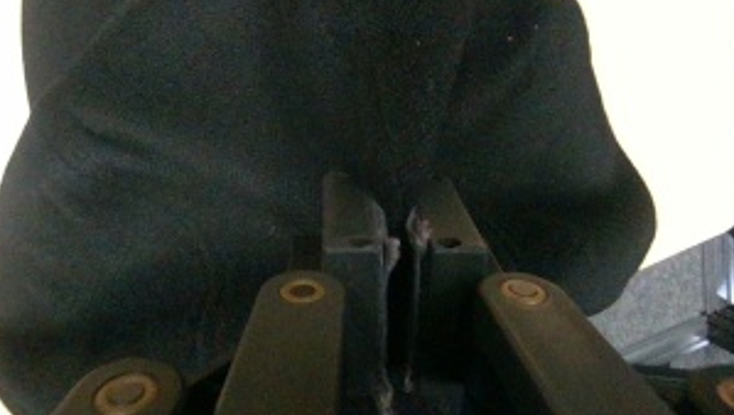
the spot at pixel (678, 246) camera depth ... 46.8 cm
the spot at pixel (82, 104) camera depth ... 15.7 cm
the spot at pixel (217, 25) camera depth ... 16.0 cm
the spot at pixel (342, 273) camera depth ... 8.3 cm
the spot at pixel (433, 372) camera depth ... 8.8 cm
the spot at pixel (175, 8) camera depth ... 16.0 cm
